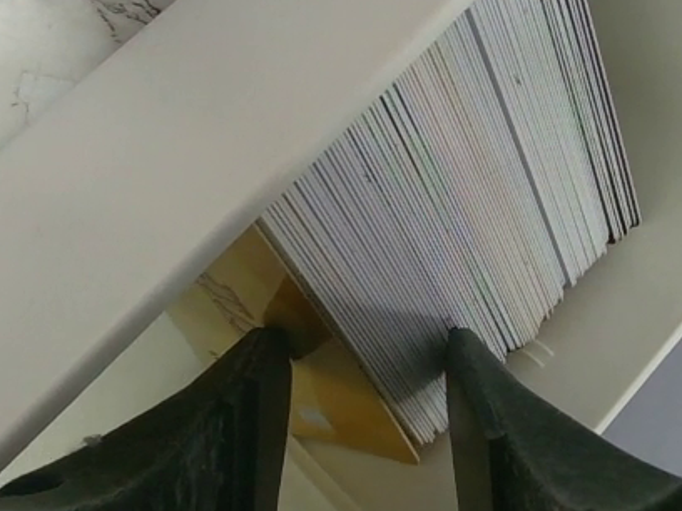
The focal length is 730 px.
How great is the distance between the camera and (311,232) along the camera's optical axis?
0.407 ft

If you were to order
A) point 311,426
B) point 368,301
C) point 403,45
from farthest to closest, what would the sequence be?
point 311,426
point 368,301
point 403,45

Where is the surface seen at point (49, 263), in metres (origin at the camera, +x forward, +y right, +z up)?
(0.103, -0.040, -0.001)

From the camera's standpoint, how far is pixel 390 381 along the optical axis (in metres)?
0.145

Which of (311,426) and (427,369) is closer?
(427,369)

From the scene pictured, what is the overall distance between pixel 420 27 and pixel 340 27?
15mm

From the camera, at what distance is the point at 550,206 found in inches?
5.98

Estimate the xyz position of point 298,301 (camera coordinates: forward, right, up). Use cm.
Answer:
(13.4, -0.8, -0.8)

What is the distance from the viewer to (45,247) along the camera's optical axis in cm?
10.6

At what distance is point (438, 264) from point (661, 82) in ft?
0.202

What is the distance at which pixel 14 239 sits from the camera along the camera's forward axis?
0.113 meters

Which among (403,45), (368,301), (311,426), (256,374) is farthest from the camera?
(311,426)

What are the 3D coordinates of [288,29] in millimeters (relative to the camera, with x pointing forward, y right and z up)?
(112, -8, 35)

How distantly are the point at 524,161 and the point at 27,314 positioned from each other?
9.4 cm

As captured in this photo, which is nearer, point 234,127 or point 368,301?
point 234,127

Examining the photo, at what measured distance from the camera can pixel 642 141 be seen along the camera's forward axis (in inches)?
6.28

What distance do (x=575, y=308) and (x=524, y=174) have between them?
3.9 centimetres

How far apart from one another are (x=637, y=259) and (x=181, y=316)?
105mm

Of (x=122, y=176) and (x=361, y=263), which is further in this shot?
(x=361, y=263)

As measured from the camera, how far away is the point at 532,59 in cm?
13.5

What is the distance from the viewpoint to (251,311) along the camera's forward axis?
146mm

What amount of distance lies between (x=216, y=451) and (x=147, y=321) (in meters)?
0.017

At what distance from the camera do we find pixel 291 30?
0.111m
